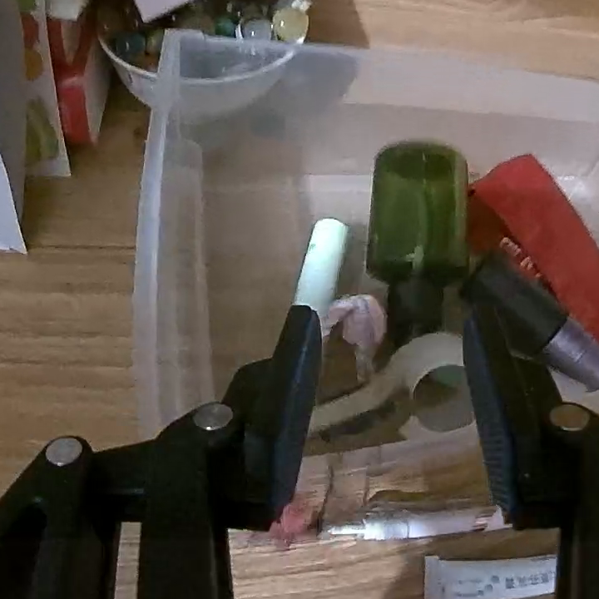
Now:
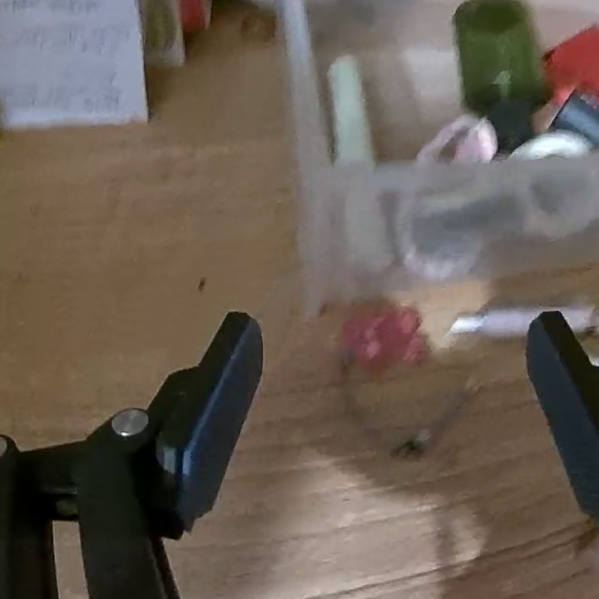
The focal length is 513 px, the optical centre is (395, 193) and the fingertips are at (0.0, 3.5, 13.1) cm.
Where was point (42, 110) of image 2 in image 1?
out of view
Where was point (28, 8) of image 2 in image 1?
out of view
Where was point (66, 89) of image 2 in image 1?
out of view
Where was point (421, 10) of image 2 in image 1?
[338, 114]
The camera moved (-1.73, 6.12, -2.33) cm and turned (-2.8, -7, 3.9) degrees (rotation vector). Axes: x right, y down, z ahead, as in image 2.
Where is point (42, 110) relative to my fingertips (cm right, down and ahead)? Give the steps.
Match in image 1: out of view, so can't triangulate
Estimated depth ≈ 20.9 cm
Right of the camera ≈ -17.6 cm
Down from the camera ≈ -4.1 cm
From the fingertips = (right, down, depth) - fingertips = (-17.6, -4.1, 20.9) - (0.0, 3.5, 13.1) = (-17.6, -7.6, 7.8) cm
Is that point where the fingertips would close? no
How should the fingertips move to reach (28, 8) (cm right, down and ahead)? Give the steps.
Match in image 1: out of view, so can't triangulate
Estimated depth ≈ 16.7 cm
Right of the camera ≈ -15.7 cm
Down from the camera ≈ -7.9 cm
From the fingertips = (right, down, depth) - fingertips = (-15.7, -7.9, 16.7) - (0.0, 3.5, 13.1) = (-15.7, -11.4, 3.6) cm
Is that point where the fingertips would close? no
